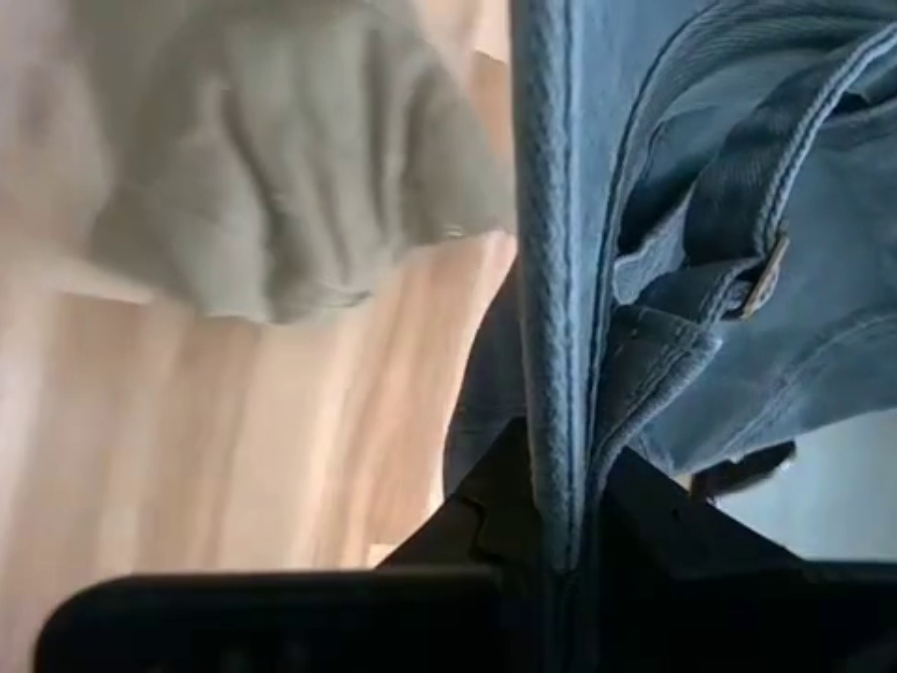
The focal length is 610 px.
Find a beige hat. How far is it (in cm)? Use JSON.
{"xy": [309, 167], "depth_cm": 25.6}
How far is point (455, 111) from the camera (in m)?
0.297
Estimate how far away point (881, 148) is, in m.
0.162
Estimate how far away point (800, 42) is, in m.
0.145
